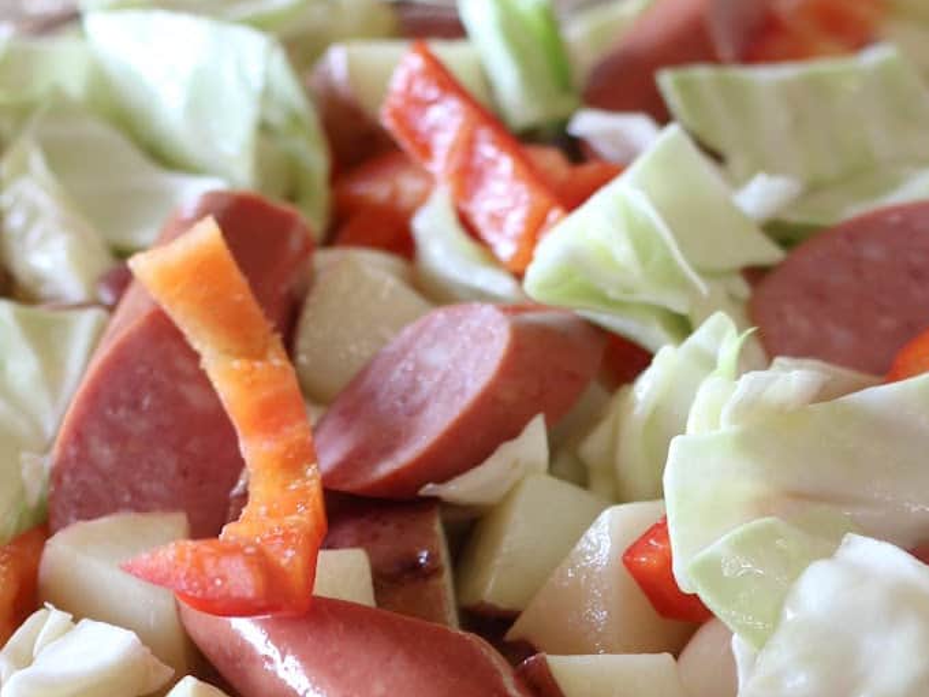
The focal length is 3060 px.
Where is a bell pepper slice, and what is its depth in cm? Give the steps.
Pixel: (262, 433)
Endpoints: (205, 220), (267, 610)
Size in the image = √((267 - 205)² + (610 - 220)²) = 395 px
Real size ≈ 5.0 cm
Distance from the camera = focal length · real size / size in the image = 3060 · 5.0 / 395 = 38.7 cm
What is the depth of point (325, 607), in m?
0.370
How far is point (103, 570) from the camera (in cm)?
38.8
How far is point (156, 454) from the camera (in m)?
0.400
